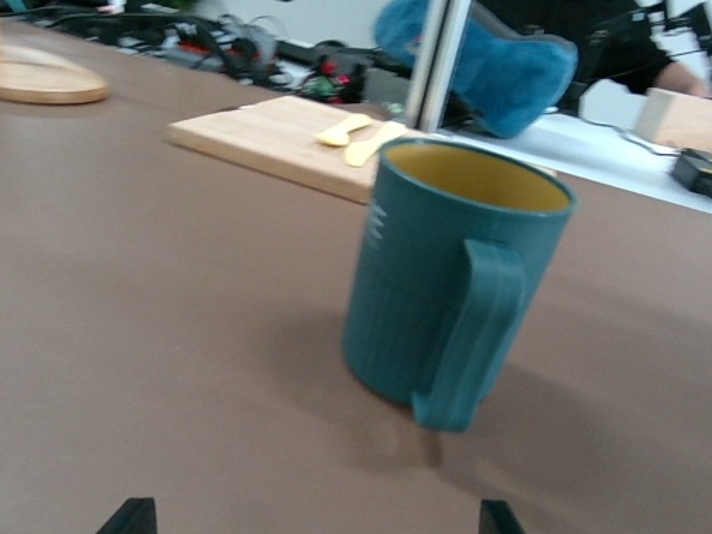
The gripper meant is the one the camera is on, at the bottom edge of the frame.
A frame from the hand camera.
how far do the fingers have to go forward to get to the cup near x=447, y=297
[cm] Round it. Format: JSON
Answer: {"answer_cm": 4}
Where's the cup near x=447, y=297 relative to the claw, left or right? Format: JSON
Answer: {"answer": "right"}
